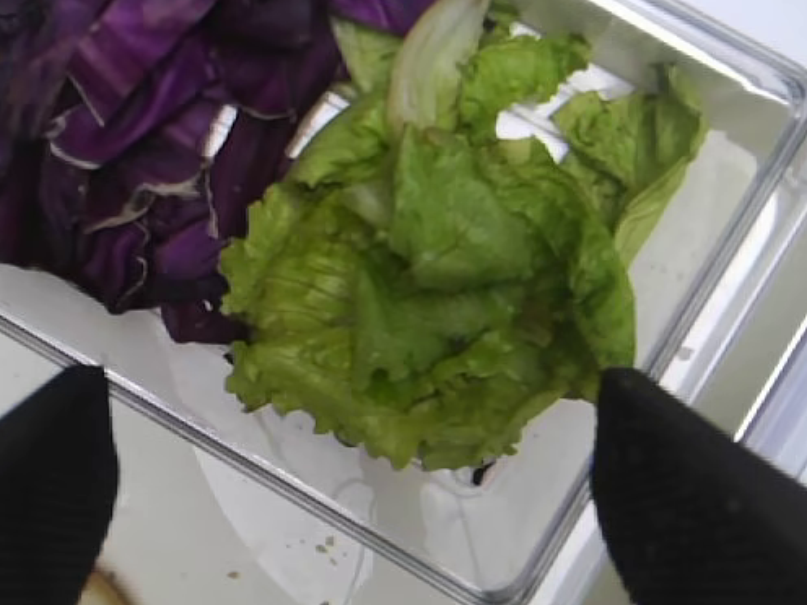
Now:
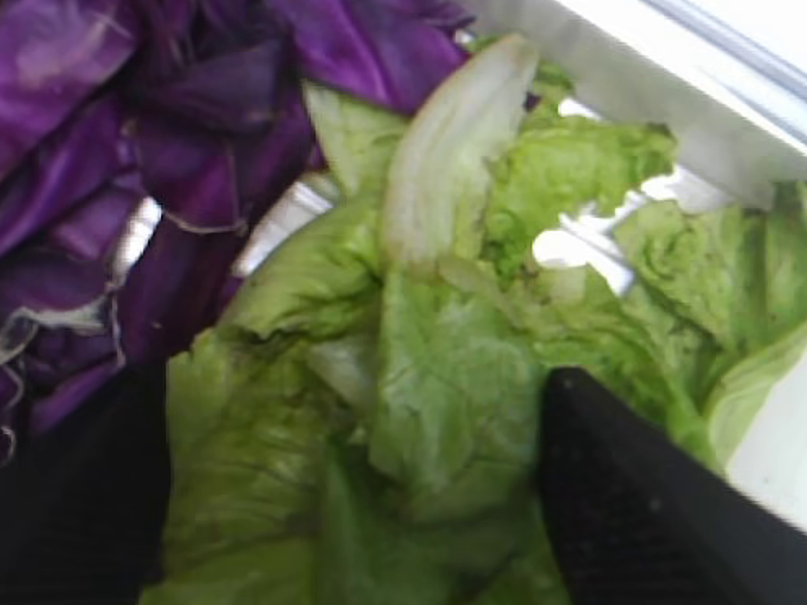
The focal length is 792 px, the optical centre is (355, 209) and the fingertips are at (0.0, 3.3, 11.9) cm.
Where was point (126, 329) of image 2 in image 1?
[216, 194]
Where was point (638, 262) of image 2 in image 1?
[570, 136]
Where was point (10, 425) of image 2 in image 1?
[143, 256]
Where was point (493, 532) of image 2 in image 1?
[470, 309]
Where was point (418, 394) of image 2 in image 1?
[421, 205]
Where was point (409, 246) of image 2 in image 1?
[406, 120]
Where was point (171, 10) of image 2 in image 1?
out of view
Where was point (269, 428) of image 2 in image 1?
[316, 257]
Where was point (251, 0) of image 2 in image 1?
out of view
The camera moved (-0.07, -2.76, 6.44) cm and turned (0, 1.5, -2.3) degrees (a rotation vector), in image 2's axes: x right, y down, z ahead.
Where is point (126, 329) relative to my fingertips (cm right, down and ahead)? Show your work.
In image 1: (216, 194)
Lens distortion: small
Without the rotation = (216, 194) rotated by (0, -1.5, 2.3) degrees = (195, 188)
Shift in y = 188 − 329 = -141 px
Pixels from centre = 188 − 209 = -21 px
Depth = (focal length × move down − pixels from centre × move ahead) / shift = (792 × (-2.76) − (-21) × 6.44) / (-141) = (-2185.92 − (-135.24)) / (-141) = -2050.68 / (-141) = 14.5 cm
Right of the camera = (x − centre x) × depth / focal length = (126 − 355) × 14.5 / 792 = -4.2 cm
Down from the camera = (y − centre y) × depth / focal length = (329 − 209) × 14.5 / 792 = 2.2 cm
Offset = (right, down, depth) − fingertips = (-4.2, 2.2, 14.5) − (0.0, 3.3, 11.9) = (-4.2, -1.1, 2.6) cm
Between the fingers? no
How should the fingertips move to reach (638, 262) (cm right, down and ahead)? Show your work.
In image 1: (570, 136)
Lens distortion: small
Without the rotation = (570, 136) rotated by (0, -1.5, 2.3) degrees = (551, 145)
Shift in y = 145 − 262 = -117 px
Pixels from centre = 145 − 209 = -64 px
Depth = (focal length × move down − pixels from centre × move ahead) / shift = (792 × (-2.76) − (-64) × 6.44) / (-117) = (-2185.92 − (-412.16)) / (-117) = -1773.76 / (-117) = 15.2 cm
Right of the camera = (x − centre x) × depth / focal length = (638 − 355) × 15.2 / 792 = 5.4 cm
Down from the camera = (y − centre y) × depth / focal length = (262 − 209) × 15.2 / 792 = 1.0 cm
Offset = (right, down, depth) − fingertips = (5.4, 1.0, 15.2) − (0.0, 3.3, 11.9) = (5.4, -2.3, 3.3) cm
Between the fingers? no
